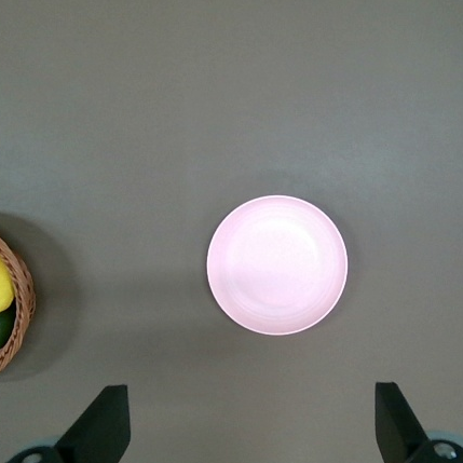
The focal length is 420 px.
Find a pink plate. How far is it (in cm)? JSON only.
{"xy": [275, 253], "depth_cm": 60.3}
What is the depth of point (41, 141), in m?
0.596
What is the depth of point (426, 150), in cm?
59.9
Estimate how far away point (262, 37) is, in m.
0.588
